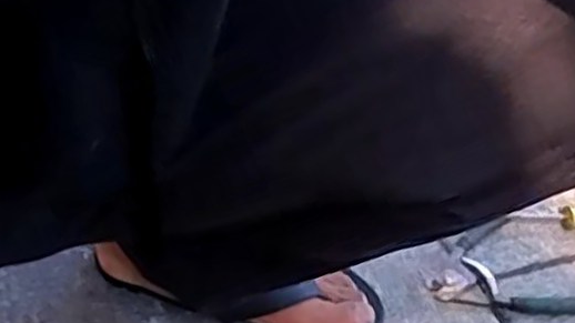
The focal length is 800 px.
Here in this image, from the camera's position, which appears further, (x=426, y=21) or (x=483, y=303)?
(x=483, y=303)

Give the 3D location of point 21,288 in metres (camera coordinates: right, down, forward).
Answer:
(-0.242, 0.115, 0.706)

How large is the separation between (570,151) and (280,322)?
357mm

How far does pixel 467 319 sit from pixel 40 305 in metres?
0.392

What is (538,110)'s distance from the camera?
0.379 metres

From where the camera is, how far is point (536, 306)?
771mm

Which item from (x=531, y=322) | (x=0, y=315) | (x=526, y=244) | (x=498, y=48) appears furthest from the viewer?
(x=526, y=244)

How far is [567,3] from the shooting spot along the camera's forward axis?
37.7 cm

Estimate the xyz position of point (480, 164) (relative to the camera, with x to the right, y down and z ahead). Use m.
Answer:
(0.091, 0.002, 0.395)

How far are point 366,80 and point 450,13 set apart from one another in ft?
0.168

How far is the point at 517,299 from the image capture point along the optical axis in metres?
0.776

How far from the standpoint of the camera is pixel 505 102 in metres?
0.382

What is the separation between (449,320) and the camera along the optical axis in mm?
752

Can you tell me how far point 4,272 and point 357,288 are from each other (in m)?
0.324

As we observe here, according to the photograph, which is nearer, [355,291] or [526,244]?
[355,291]

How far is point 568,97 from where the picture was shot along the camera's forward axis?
376 mm

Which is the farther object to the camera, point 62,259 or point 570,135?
point 62,259

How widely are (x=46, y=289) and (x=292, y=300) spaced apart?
225 mm

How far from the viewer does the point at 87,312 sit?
0.700m

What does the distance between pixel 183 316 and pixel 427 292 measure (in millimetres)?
233

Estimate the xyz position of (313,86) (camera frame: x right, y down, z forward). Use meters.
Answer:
(0.013, -0.039, 0.428)

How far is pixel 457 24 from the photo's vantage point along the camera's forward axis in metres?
0.389

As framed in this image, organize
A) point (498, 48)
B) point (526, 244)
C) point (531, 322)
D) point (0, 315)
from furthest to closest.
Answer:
point (526, 244) > point (531, 322) > point (0, 315) > point (498, 48)
